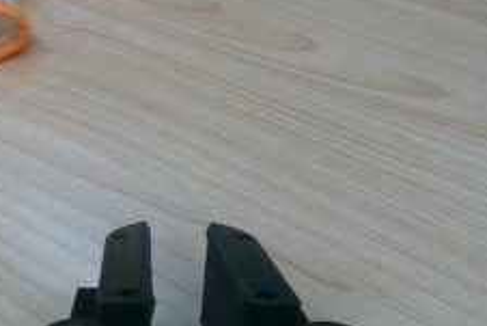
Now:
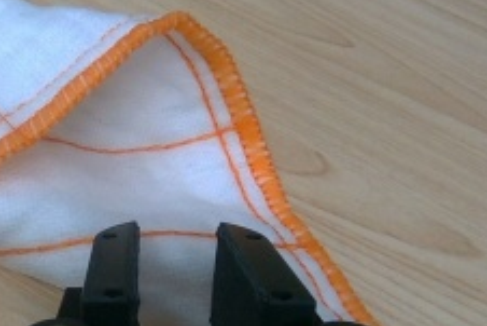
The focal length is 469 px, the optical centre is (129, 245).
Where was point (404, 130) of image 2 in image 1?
[376, 15]
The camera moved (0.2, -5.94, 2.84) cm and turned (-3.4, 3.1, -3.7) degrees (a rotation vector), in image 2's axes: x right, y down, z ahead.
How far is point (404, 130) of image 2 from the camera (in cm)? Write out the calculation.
In image 1: (376, 15)
Lens distortion: small
Corrected for the turn = (376, 15) rotated by (3.4, -3.1, 3.7) degrees = (366, 2)
Shift in y = 2 − 130 = -128 px
Pixels from centre = 2 − 245 = -243 px
Depth = (focal length × move down − pixels from centre × move ahead) ÷ shift = (469 × (-5.94) − (-243) × 2.84) ÷ (-128) = (-2785.86 − (-690.12)) ÷ (-128) = -2095.74 ÷ (-128) = 16.4 cm
